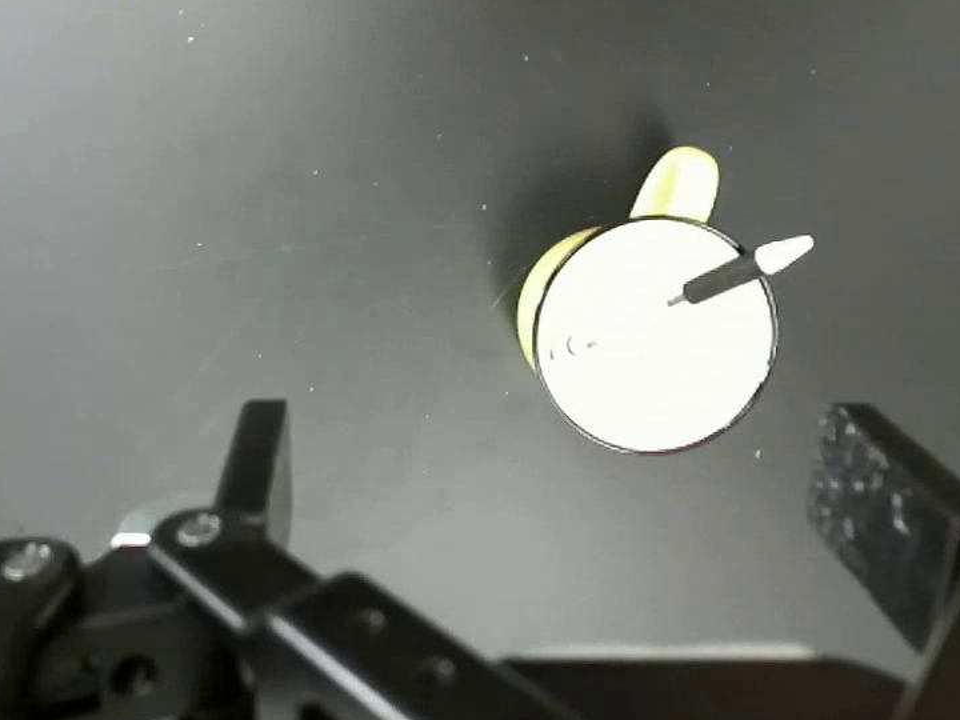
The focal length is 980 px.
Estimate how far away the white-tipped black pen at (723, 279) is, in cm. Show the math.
True size ≈ 5.6 cm
Edge pixels: (671, 304), (813, 238)
Size in the image = √((813 − 671)² + (304 − 238)²) = 157 px
Distance = focal length × true size / size in the image = 980 × 5.6 / 157 = 35.0 cm
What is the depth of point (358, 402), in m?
0.475
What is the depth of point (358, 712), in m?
0.085
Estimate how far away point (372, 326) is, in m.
0.471
